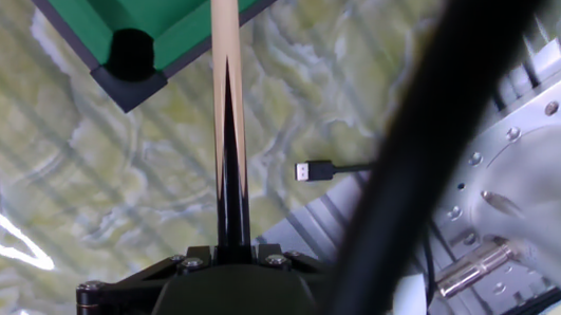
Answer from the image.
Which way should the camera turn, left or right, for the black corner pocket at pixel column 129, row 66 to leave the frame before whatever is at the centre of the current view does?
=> right
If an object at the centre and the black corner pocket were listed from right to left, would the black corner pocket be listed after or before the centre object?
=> after
